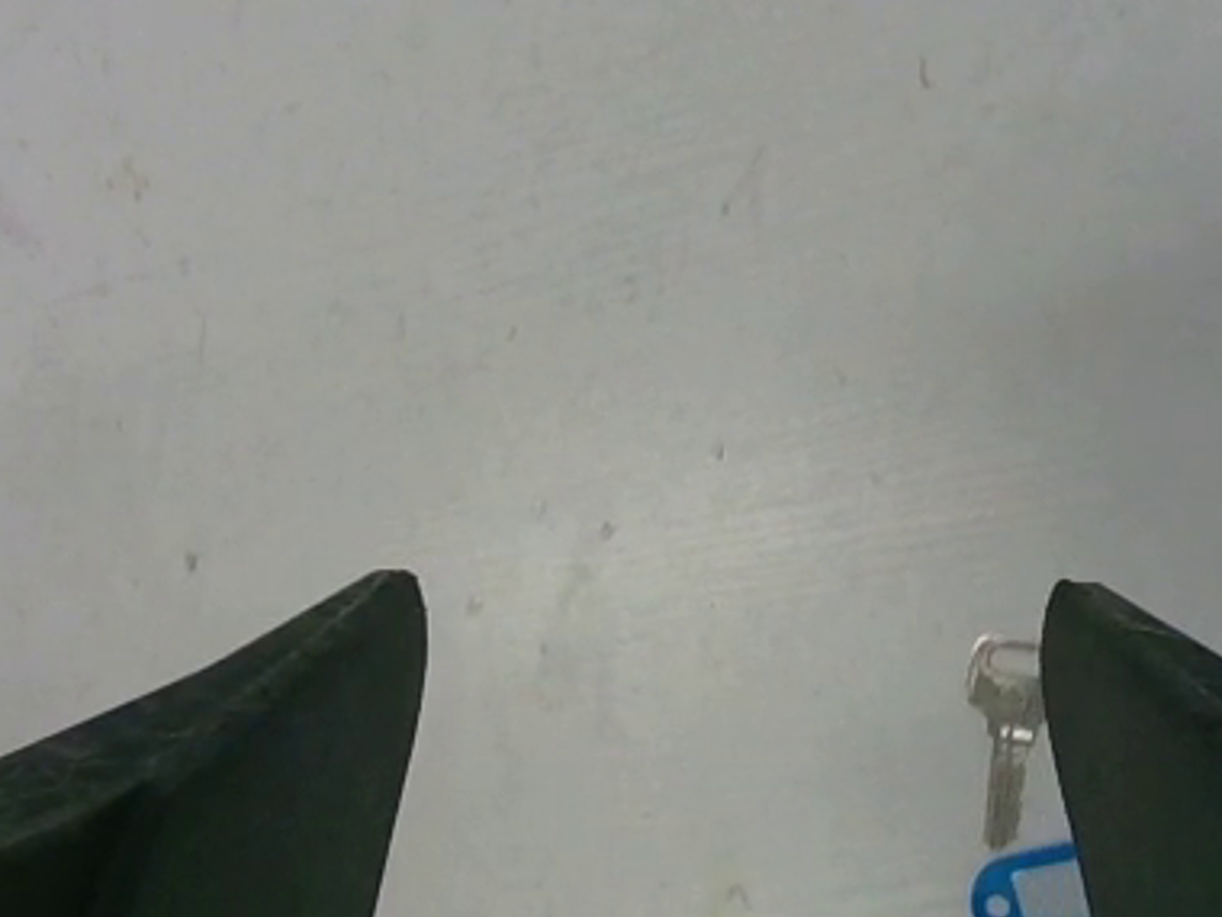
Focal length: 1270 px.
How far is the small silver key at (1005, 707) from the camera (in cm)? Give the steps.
Real size ≈ 4.5 cm
Edges: (998, 640), (1019, 825)
Apparent size = √((1019 - 998)² + (825 - 640)²) = 186 px
Depth = focal length · real size / apparent size = 1270 · 4.5 / 186 = 30.7 cm
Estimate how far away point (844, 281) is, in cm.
34.2
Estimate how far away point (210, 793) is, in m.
0.090
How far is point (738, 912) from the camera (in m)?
0.324
